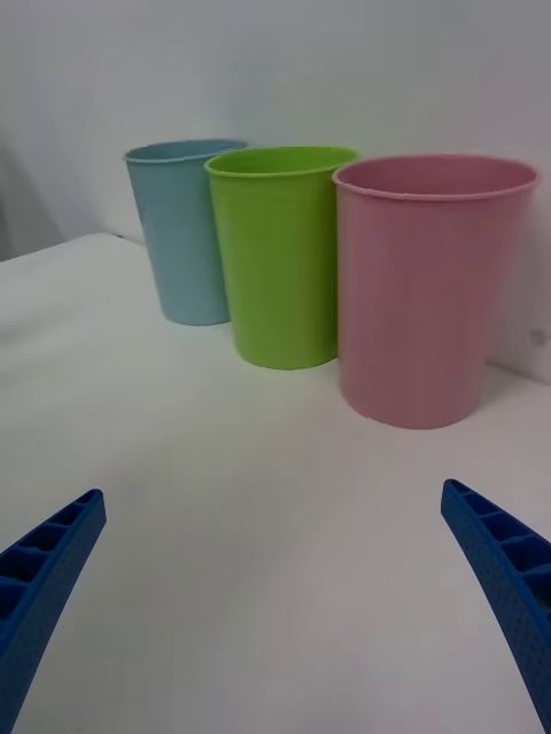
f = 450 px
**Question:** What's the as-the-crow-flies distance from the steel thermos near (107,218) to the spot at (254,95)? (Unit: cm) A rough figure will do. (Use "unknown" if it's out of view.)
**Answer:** unknown

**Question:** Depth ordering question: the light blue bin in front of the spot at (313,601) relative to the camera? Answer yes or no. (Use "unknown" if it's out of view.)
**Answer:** no

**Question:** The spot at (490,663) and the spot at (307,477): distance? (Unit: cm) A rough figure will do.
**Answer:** 18

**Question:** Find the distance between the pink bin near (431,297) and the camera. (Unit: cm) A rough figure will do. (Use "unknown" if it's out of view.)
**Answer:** 36

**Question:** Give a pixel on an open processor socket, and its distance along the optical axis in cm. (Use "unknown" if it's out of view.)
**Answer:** unknown

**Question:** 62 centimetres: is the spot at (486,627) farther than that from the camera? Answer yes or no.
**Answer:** no

